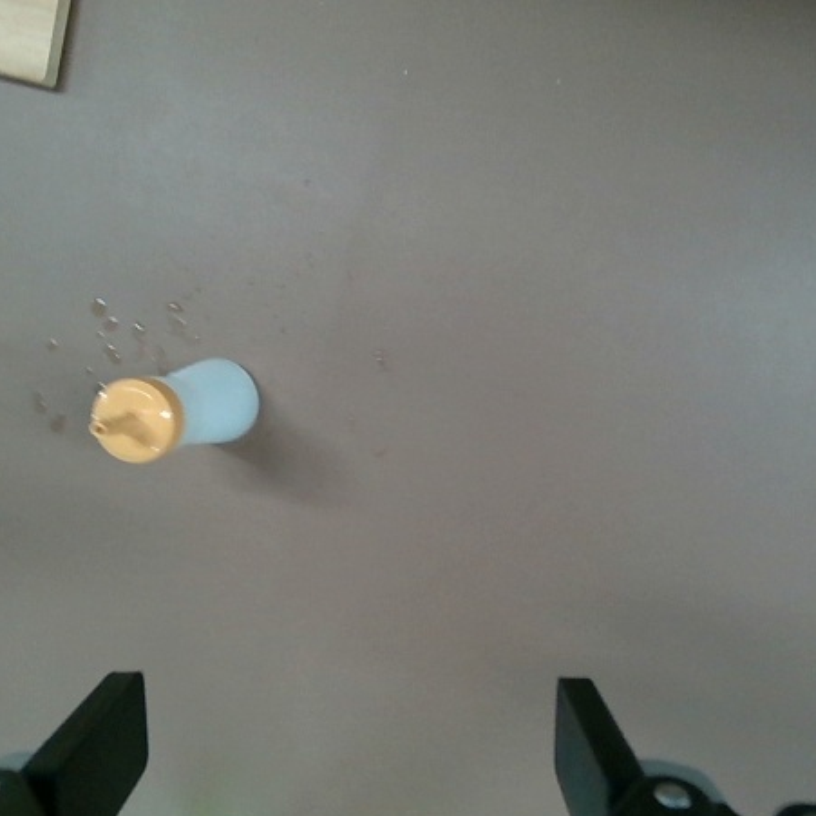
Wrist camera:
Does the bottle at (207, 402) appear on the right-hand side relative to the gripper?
No.

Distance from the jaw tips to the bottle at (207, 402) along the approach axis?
About 13.6 in.

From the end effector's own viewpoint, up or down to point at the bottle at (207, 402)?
Up.

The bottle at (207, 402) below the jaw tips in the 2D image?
No.

